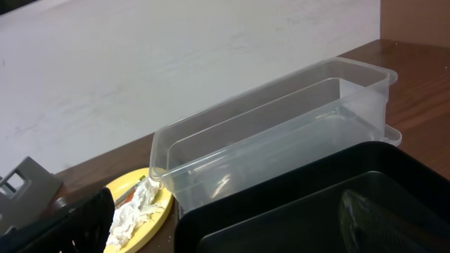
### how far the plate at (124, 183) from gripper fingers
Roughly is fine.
16 inches.

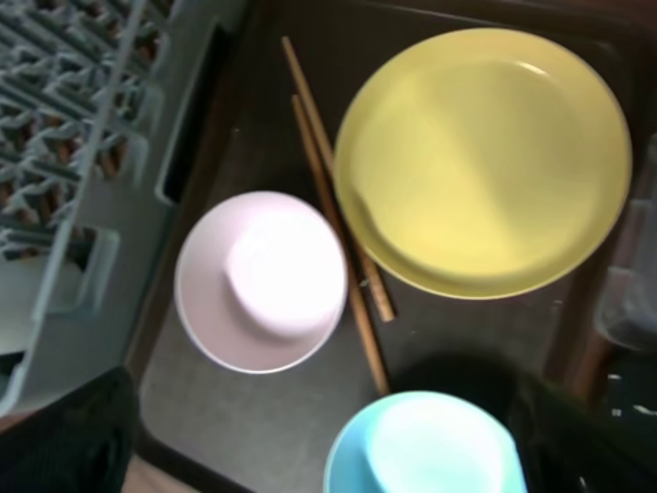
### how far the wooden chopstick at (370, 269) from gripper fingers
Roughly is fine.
9 inches.

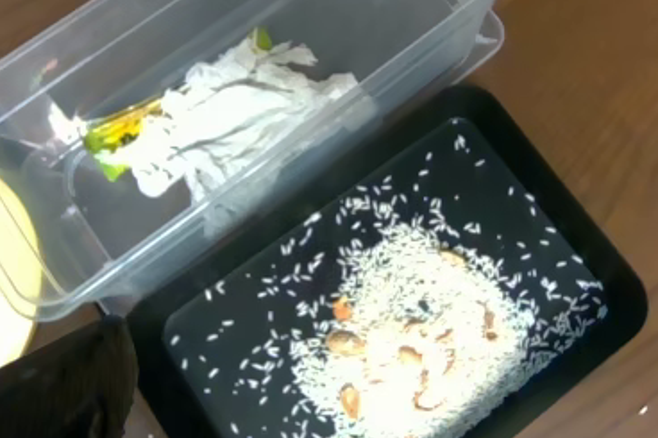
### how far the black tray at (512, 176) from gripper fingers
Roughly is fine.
12 inches.

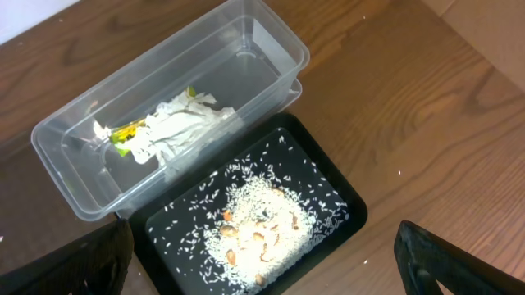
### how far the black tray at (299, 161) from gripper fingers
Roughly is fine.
12 inches.

